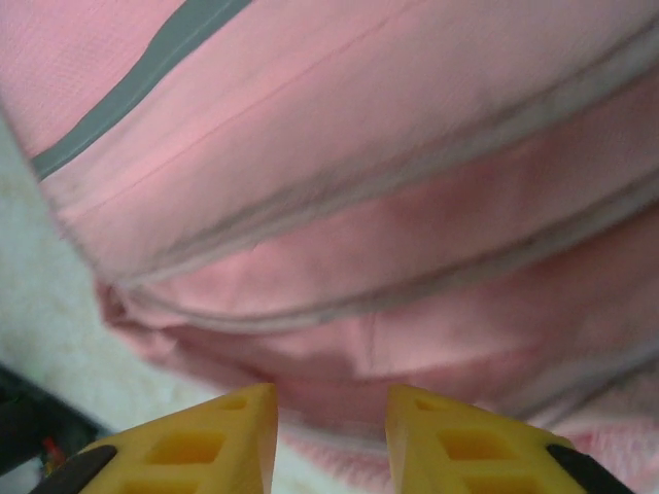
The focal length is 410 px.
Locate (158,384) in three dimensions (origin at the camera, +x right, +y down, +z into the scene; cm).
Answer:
(-12.4, 9.6, 29.0)

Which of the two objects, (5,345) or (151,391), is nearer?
(151,391)

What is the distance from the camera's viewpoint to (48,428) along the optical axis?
39.5 centimetres

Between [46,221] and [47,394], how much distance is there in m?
0.188

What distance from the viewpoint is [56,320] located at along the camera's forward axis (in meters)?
0.348

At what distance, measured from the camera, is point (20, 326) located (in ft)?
1.277

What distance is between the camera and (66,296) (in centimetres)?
32.9

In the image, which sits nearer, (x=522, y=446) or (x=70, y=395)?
(x=522, y=446)

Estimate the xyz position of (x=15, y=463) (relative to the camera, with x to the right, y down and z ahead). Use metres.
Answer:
(-0.296, 0.201, 0.379)

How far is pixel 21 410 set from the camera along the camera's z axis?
38.9cm

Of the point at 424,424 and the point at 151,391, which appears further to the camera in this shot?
the point at 151,391

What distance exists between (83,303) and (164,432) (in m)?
0.298

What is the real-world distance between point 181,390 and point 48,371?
0.193m

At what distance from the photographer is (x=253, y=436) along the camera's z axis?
68 millimetres

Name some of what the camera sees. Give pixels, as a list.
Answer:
- grey reflective strip (133, 93)
- bag (360, 205)

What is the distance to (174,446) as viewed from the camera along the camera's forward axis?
2.74 inches

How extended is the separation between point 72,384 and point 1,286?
0.127 m

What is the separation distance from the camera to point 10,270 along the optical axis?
0.371 metres
